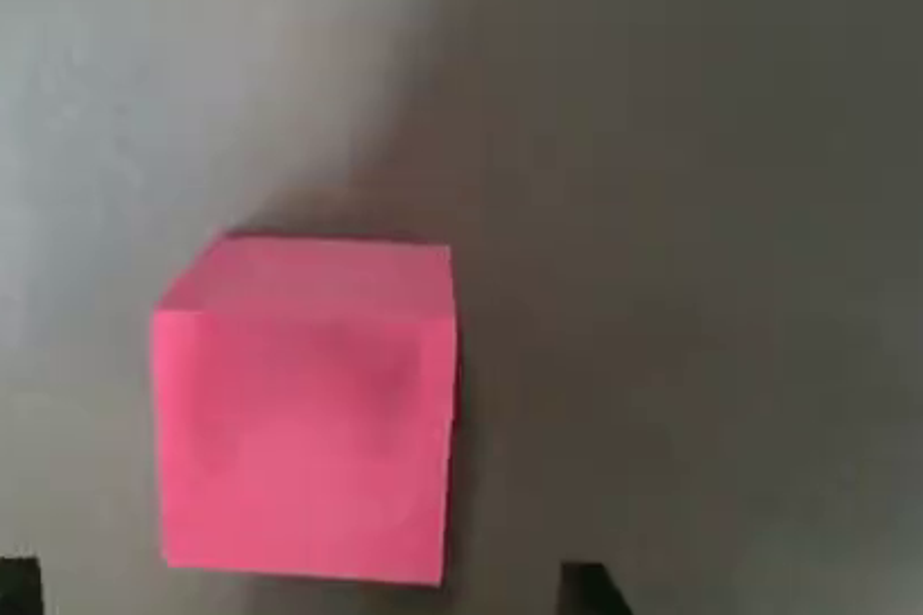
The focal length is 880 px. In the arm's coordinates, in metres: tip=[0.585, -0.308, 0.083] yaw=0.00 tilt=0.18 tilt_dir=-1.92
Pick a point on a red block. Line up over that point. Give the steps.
Red block: at (306, 408)
Going straight down, the gripper lands at: (320, 507)
Error right in the image ≈ -0.002 m
Error up in the image ≈ 0.022 m
Image right, in the arm's axes = (cos(yaw), sin(yaw)) = (cos(0.00), sin(0.00)) = (1.000, 0.000)
Image up, in the arm's axes = (-sin(yaw), cos(yaw)) = (0.000, 1.000)
Move = error right × image right + error up × image up = -0.002 × (1.000, 0.000) + 0.022 × (0.000, 1.000) = (-0.002, 0.022) m
Target = tip + move = (0.585, -0.308) + (-0.002, 0.022) = (0.583, -0.286) m
Length of the move = √((-0.002)² + 0.022²) = 0.022 m
Lined up before the move (within 0.02 m)? 0.022 ≥ 0.02, so no
